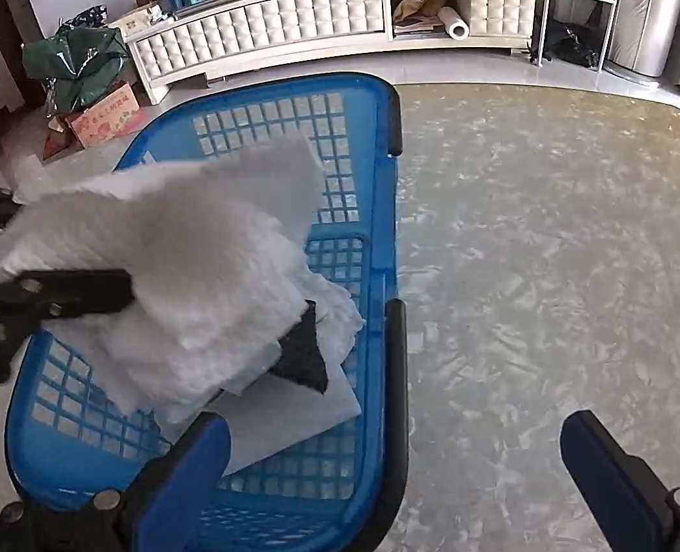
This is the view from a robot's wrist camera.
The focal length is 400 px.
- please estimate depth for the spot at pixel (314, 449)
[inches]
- 8.5 in.
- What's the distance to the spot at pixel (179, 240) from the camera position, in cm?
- 13.3 cm.
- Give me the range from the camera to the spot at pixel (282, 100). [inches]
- 9.5 in.
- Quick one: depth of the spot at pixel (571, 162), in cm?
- 33.4 cm.
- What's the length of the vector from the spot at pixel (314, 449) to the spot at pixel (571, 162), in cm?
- 34.9 cm.
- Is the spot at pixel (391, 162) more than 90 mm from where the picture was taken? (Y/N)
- Y.
